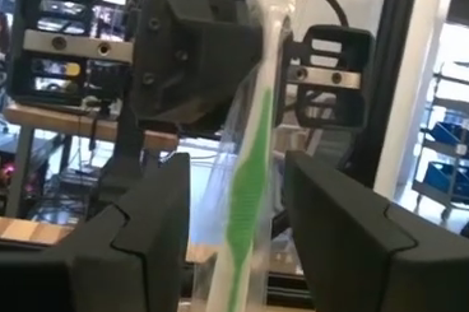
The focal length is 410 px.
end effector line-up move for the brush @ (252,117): Right 5 millimetres / up 6 millimetres
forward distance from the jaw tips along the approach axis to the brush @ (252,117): 20 millimetres
